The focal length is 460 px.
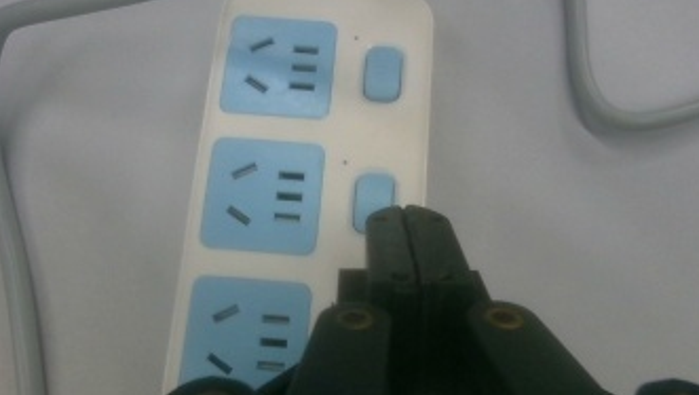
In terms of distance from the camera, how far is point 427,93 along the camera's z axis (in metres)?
0.146

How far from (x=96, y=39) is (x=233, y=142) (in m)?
0.087

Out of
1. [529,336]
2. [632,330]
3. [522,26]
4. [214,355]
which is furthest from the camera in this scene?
[522,26]

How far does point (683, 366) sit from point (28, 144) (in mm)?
248

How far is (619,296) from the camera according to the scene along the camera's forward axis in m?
0.159

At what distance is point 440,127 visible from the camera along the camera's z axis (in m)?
0.173

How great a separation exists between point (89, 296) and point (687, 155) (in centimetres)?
22.5

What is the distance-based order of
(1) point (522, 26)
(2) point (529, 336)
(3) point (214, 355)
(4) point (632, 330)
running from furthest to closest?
1. (1) point (522, 26)
2. (4) point (632, 330)
3. (3) point (214, 355)
4. (2) point (529, 336)

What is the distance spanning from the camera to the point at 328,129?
0.466 feet

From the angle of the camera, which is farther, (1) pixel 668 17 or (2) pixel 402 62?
(1) pixel 668 17

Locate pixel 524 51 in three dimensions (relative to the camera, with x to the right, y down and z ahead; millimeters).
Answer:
(69, -57, 180)

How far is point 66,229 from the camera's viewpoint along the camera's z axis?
6.48 inches

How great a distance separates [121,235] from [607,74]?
192mm

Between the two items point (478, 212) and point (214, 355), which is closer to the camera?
point (214, 355)

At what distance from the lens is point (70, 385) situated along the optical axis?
153mm

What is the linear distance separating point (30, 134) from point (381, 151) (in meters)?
0.132

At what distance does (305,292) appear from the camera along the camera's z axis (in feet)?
0.430

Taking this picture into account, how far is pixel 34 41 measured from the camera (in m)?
0.181

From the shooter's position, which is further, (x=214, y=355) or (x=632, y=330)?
(x=632, y=330)

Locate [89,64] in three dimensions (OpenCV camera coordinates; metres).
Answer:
(-0.099, -0.051, 0.179)

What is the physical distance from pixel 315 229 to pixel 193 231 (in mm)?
36

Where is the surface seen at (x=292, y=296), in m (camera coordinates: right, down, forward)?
(-0.016, 0.028, 0.131)

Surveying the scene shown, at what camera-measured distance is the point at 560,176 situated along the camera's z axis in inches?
6.64
